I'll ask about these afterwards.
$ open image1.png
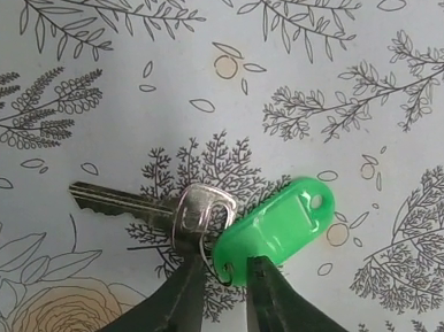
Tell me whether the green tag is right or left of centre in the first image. Right
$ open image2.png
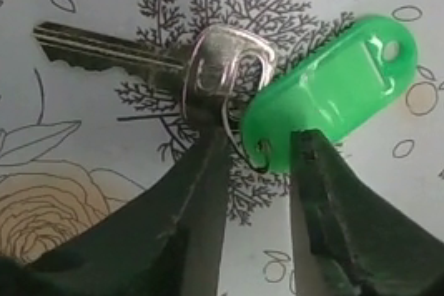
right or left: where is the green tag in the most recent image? Right
